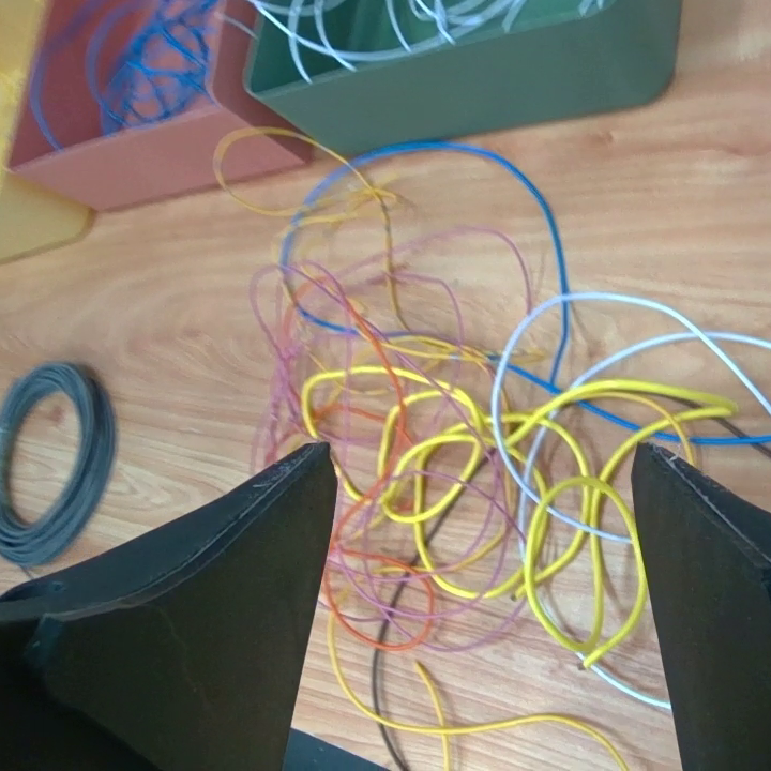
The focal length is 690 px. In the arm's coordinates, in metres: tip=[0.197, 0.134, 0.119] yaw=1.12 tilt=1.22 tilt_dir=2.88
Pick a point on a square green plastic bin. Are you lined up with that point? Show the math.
Square green plastic bin: pixel (580, 62)
Going straight down, the gripper lands at: (634, 510)
Gap right in the picture ≈ 0.003 m
Gap up in the picture ≈ 0.158 m
Picture right, in the arm's axes = (cos(yaw), sin(yaw)) = (cos(1.12), sin(1.12)) = (0.436, 0.900)
Picture up, in the arm's axes = (-sin(yaw), cos(yaw)) = (-0.900, 0.436)
Move = gap right × picture right + gap up × picture up = 0.003 × (0.436, 0.900) + 0.158 × (-0.900, 0.436) = (-0.141, 0.072) m
Goal = tip + move = (0.197, 0.134) + (-0.141, 0.072) = (0.056, 0.206) m
Length of the move = √((-0.141)² + 0.072²) = 0.158 m
Lined up (within 0.02 m)? 0.158 ≥ 0.02, so no
